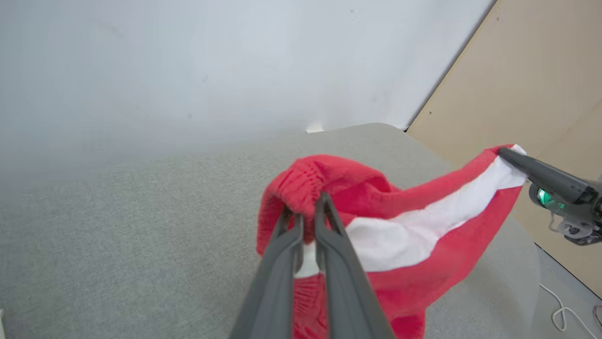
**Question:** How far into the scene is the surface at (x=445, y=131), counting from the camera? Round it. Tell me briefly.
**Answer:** Roughly 136 centimetres.

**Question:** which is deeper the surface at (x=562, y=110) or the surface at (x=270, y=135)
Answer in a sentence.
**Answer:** The surface at (x=562, y=110) lies farther out.

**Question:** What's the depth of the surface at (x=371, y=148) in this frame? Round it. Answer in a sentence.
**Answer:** It's 58 centimetres away.

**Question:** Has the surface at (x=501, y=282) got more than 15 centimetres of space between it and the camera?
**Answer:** yes

